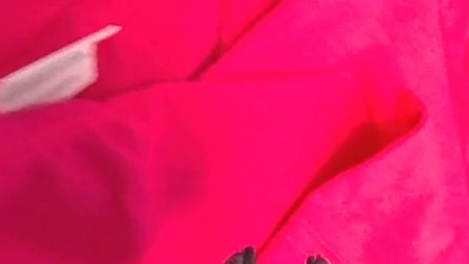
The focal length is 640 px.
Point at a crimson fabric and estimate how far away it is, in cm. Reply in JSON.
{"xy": [298, 100], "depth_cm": 19.4}
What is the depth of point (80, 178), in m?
0.15
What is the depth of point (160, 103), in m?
0.17
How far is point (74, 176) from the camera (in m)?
0.15
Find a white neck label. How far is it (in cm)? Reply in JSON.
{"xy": [67, 70], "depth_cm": 15.3}
